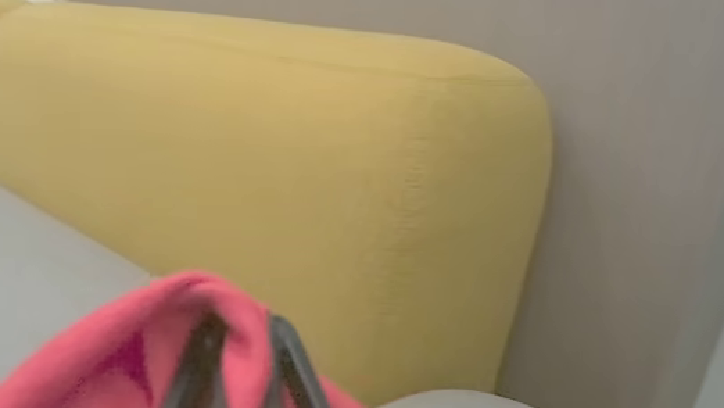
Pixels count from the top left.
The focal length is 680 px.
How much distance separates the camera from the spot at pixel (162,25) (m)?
1.011 metres.

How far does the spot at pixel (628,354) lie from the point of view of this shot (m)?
0.877 metres.

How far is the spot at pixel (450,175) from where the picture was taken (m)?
0.721 metres.

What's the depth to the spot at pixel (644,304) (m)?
0.864 metres.

